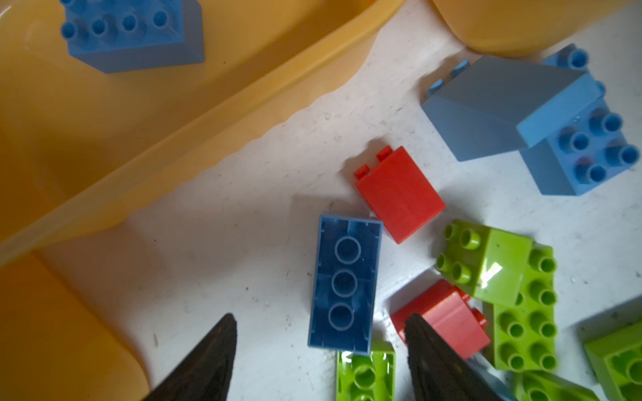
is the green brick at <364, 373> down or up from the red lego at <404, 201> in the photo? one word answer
down
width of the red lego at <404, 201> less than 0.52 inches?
no
